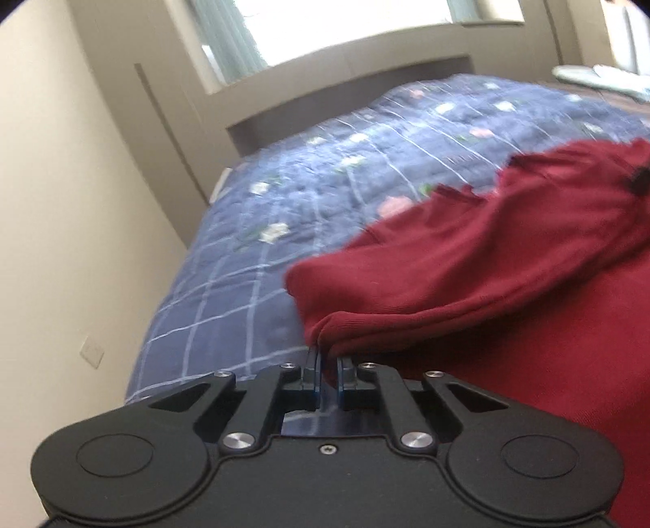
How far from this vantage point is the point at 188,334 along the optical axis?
0.278 m

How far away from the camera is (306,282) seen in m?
0.199

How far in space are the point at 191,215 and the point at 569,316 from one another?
1696mm

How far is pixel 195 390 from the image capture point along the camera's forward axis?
0.271ft

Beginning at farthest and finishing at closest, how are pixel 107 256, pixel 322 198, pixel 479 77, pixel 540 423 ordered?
pixel 107 256, pixel 479 77, pixel 322 198, pixel 540 423

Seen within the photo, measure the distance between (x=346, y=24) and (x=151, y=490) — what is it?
2135 mm

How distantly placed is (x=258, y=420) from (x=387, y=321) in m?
0.089

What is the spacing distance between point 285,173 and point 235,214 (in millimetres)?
153

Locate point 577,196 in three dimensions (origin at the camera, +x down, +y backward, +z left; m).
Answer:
(-0.078, -0.206, -0.230)

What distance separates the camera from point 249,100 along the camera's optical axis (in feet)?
4.004

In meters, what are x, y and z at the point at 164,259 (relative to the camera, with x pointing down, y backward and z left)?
(-0.106, -1.392, 0.842)

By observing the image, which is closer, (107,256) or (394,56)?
(107,256)

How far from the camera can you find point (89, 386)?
2.375ft

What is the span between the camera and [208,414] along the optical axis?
0.231 ft

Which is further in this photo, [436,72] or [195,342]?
[436,72]

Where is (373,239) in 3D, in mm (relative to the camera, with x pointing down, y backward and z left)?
(-35, -261, -38)

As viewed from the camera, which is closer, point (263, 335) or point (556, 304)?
point (556, 304)

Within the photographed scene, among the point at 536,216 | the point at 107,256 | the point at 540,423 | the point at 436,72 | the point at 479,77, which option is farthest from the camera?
the point at 436,72

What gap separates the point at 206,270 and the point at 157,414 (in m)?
0.338

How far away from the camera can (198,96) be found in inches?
45.79

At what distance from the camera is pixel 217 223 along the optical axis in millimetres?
511

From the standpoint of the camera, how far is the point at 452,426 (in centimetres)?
6.8

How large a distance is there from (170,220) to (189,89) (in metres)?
0.727
